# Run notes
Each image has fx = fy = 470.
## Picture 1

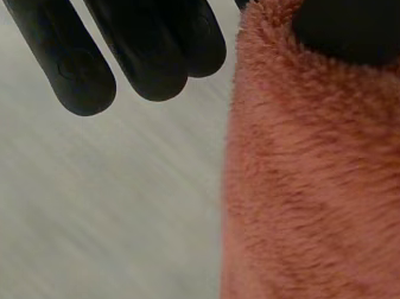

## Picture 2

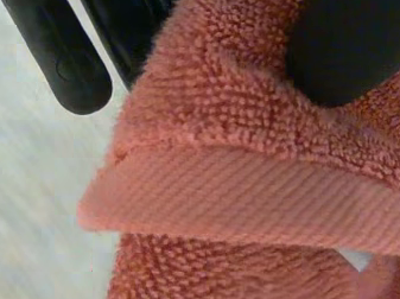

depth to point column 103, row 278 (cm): 55.5
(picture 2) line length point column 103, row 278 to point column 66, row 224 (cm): 7.5
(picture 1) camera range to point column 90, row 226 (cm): 55.8
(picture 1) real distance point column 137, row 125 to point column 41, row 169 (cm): 12.2
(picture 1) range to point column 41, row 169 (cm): 54.7
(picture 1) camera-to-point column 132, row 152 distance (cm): 56.9
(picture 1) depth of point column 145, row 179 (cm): 57.2
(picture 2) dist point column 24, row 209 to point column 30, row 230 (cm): 2.5
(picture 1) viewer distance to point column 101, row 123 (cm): 56.1
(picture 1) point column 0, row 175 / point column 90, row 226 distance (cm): 11.8
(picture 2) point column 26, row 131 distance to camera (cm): 53.5
